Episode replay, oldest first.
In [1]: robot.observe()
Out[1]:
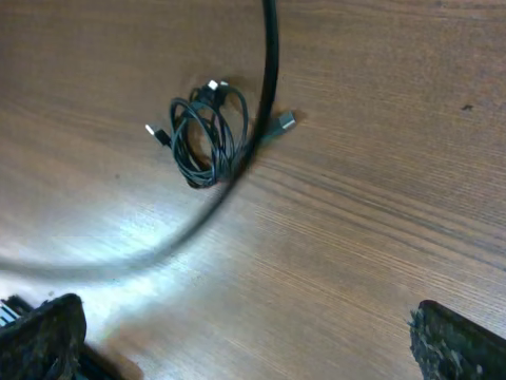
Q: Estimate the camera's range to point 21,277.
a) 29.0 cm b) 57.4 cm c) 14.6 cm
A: b)
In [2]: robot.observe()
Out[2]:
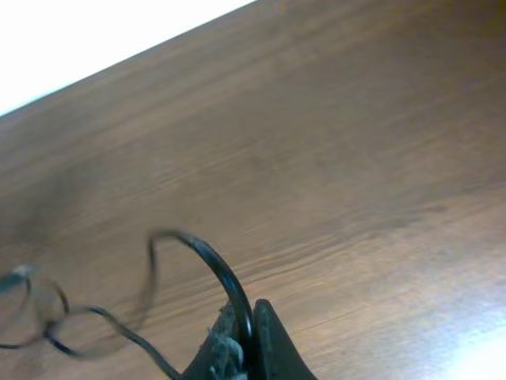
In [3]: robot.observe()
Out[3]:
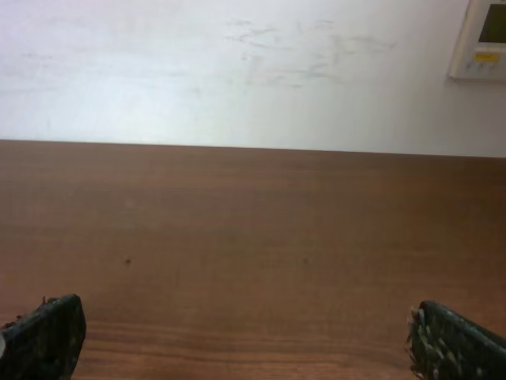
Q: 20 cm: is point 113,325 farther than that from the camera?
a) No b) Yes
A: b)
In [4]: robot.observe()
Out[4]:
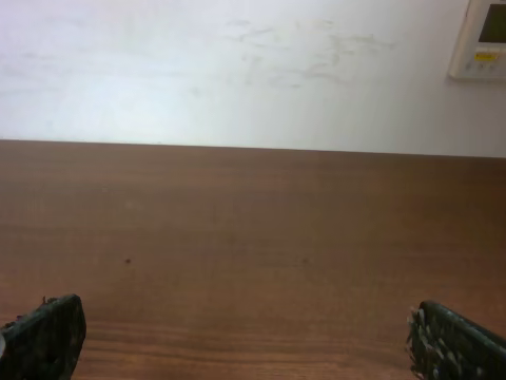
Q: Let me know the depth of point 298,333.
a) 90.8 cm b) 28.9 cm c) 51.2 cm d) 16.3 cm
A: b)
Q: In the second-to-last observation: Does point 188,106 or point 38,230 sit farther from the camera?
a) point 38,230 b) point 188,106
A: b)
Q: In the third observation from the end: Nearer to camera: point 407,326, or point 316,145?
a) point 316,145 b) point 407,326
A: b)
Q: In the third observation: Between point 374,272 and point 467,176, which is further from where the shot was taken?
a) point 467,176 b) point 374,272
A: a)
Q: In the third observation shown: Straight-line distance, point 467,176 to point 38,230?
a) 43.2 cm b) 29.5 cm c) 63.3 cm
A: c)
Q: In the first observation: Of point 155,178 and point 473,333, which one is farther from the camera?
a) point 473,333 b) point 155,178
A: b)
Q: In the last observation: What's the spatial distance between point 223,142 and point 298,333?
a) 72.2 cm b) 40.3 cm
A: b)
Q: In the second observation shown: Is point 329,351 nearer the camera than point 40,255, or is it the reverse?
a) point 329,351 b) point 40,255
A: a)
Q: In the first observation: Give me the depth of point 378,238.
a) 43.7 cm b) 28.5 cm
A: b)
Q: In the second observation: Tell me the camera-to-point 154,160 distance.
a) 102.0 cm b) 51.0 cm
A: b)
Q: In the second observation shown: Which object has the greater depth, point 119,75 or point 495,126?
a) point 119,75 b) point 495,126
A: a)
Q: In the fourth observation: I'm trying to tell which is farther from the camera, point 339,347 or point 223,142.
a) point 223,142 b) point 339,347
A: a)
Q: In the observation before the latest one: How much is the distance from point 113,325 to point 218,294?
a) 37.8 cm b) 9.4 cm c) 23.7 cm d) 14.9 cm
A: b)
